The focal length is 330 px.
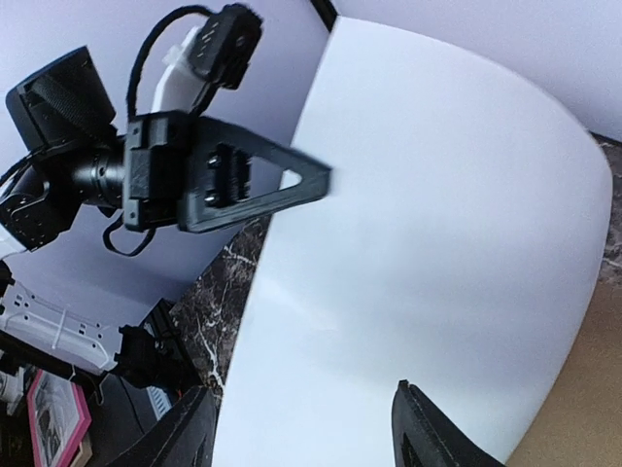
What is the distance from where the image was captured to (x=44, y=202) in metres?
0.197

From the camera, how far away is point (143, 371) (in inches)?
17.79

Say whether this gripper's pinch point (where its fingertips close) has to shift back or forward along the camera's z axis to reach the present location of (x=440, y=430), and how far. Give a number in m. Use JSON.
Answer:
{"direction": "back", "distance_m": 0.030}

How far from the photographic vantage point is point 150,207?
0.558ft

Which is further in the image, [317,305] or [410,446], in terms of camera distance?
[317,305]

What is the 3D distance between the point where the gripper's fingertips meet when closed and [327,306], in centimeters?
7.2

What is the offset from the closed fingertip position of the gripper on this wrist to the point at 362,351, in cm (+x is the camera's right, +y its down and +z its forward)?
(3.0, 0.8, 6.8)

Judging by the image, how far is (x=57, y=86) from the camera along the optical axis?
0.160 m

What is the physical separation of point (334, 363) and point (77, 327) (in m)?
0.422

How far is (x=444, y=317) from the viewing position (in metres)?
0.158

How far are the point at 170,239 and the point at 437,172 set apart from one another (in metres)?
0.622

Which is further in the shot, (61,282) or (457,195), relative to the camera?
(61,282)

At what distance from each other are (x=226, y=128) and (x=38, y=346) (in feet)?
2.393

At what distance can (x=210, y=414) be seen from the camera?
0.291ft

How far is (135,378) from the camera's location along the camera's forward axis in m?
0.450

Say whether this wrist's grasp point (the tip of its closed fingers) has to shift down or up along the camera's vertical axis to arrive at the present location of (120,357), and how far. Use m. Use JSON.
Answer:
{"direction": "down", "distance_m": 0.133}

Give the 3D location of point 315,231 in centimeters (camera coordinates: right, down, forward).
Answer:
(0.6, -0.2, 16.4)

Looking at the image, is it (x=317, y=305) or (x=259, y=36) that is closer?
(x=317, y=305)

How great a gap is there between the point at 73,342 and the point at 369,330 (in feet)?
1.453

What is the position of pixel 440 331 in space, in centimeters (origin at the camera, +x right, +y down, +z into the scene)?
(7.2, 5.0, 15.8)

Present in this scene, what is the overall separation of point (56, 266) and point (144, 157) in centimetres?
56.7

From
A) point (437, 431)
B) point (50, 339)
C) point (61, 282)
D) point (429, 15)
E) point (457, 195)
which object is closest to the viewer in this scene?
point (437, 431)

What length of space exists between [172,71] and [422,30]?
0.542 m

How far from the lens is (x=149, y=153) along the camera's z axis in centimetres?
16.0

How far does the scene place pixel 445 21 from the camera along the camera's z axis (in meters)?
0.465

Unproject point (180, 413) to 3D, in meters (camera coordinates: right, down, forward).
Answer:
(-0.031, 0.045, 0.073)

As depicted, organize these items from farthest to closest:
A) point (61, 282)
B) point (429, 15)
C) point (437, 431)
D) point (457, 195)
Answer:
1. point (61, 282)
2. point (429, 15)
3. point (457, 195)
4. point (437, 431)
